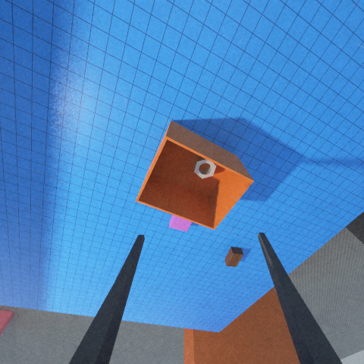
- Give the depth of the block located at column 180, row 223 relative to the camera.
a: 47.3cm
b: 33.6cm
- b
- In terms of distance to the camera, which is greater: the bin located at column 186, row 187 or the surface at column 251, row 329?
a: the bin located at column 186, row 187
b: the surface at column 251, row 329
- b
- Any idea how far the block located at column 180, row 223 is from the bin located at column 186, row 187?
a: 16.6cm
b: 1.6cm
c: 3.5cm
d: 7.6cm
- d
- Give the depth of the nut located at column 206, row 171 relative to the camera.
a: 28.7cm
b: 15.8cm
- a
